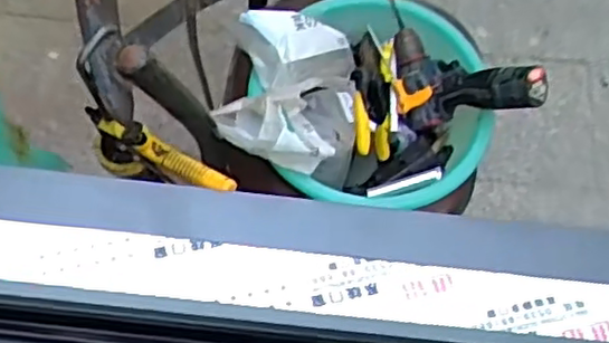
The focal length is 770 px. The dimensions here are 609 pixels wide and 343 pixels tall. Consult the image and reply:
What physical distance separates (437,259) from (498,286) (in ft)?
0.086

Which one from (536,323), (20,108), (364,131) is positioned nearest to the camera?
(536,323)

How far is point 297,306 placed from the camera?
294 mm

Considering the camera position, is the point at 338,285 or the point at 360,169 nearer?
the point at 338,285

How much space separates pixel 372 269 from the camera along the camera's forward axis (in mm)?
301

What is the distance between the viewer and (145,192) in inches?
11.83

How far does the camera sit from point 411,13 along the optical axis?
1.105 metres

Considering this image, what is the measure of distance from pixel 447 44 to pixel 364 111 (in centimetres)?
15.5

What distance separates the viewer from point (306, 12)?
103.4 cm

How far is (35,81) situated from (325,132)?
905 mm

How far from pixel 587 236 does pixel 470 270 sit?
5.2 centimetres

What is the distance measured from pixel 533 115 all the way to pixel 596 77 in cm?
17.8

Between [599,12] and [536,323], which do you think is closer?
[536,323]

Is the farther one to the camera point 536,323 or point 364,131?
point 364,131

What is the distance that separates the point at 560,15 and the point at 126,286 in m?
1.689

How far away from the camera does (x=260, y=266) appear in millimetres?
300

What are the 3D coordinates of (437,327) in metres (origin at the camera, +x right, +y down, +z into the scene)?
(0.052, 0.062, 0.304)

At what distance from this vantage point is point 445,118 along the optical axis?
1.056 metres

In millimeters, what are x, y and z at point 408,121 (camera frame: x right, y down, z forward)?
(145, -70, 1077)

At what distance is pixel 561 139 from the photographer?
5.527 feet

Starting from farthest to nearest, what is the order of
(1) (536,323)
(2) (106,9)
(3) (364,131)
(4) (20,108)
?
(4) (20,108), (3) (364,131), (2) (106,9), (1) (536,323)

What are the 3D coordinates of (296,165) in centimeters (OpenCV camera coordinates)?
(-1.0, -0.7, 97.2)

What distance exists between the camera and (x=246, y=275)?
0.298 metres
